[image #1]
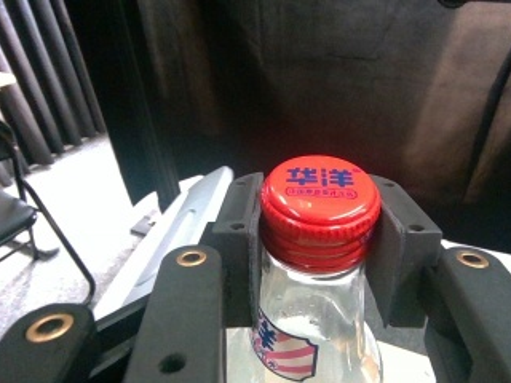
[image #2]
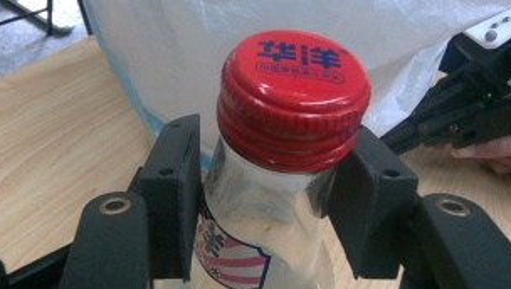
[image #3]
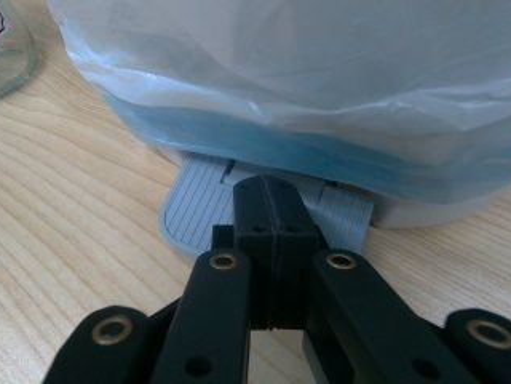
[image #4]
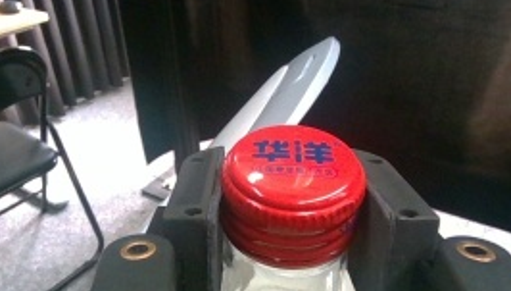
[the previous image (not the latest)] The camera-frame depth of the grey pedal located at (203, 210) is 10 cm.
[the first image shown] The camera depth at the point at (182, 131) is 149 cm.
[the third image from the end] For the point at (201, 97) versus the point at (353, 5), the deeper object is the point at (201, 97).
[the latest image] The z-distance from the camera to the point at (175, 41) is 142 cm.
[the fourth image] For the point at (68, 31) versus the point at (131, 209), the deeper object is the point at (68, 31).
